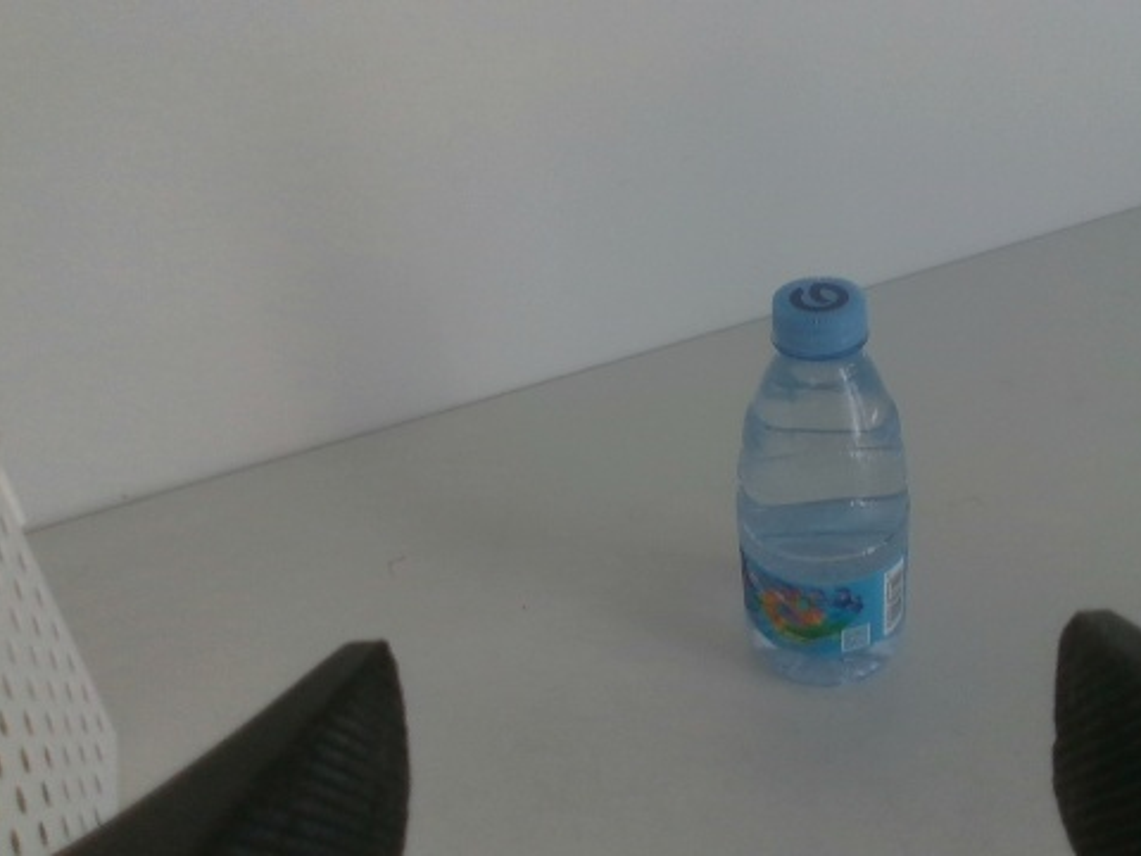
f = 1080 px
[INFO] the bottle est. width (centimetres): 6.0
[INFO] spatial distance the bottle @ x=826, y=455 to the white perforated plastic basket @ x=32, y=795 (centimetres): 27.0
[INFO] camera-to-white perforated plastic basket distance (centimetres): 32.4
